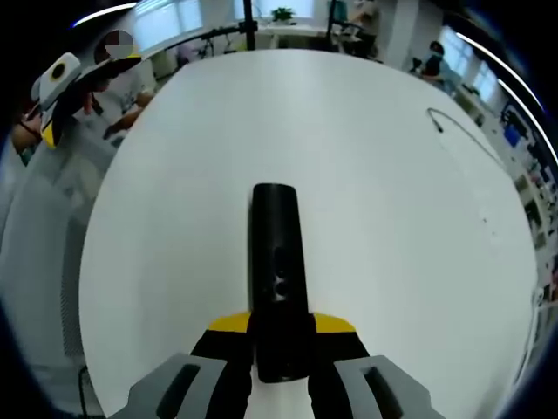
The segment joining the remote seen at [279, 265] and the bench seen at [375, 175] has a length of 5.6 inches.
The distance between the lens and point [427, 242] is 5.7 inches.
The extra depth of the bench seen at [375, 175] over the remote seen at [279, 265] is 2.3 inches.
Point [301, 195] sits 6.4 inches from the camera.
In camera coordinates, point [416, 243] has a depth of 5.7 inches.
